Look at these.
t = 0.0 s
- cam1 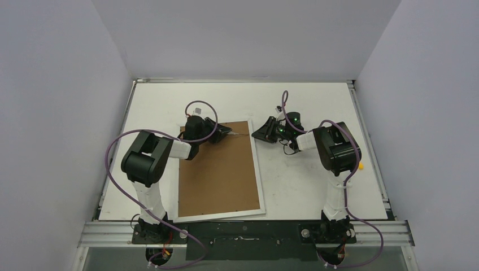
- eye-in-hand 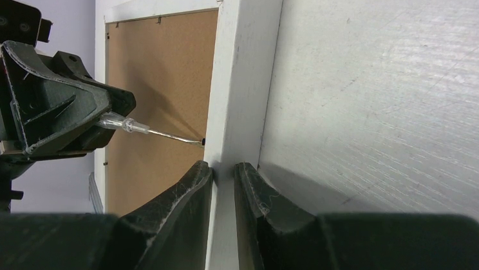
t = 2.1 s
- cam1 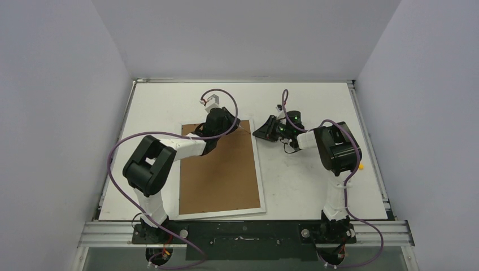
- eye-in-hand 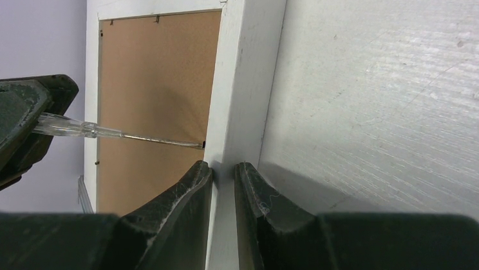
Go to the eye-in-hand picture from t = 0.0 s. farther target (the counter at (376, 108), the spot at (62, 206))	the spot at (62, 206)
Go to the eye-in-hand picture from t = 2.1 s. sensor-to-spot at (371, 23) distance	10.4cm
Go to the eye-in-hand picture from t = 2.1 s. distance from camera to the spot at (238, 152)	14.6cm
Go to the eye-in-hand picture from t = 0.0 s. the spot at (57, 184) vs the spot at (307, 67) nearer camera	the spot at (307, 67)
